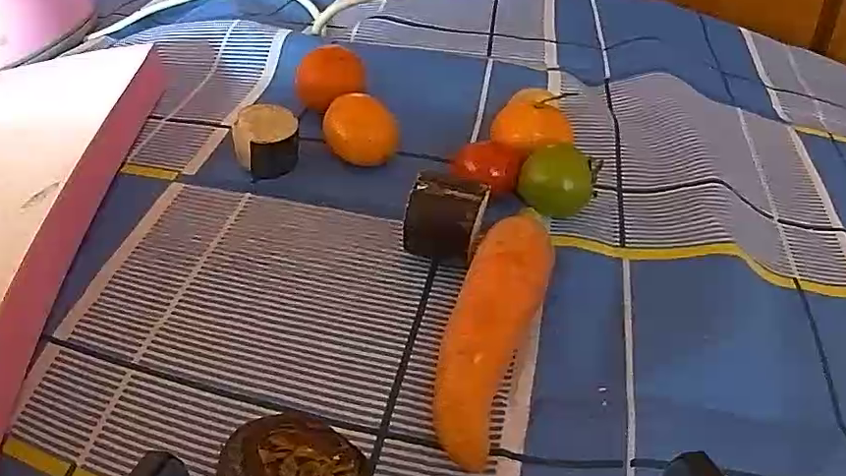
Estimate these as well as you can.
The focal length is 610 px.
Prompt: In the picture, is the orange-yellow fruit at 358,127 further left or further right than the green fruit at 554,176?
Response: left

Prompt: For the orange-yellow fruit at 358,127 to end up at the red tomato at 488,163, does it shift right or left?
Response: right

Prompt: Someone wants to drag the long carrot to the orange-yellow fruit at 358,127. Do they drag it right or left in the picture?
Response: left

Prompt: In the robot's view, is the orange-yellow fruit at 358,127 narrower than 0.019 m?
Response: no

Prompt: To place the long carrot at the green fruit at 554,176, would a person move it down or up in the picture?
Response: up

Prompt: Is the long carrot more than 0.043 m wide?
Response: no

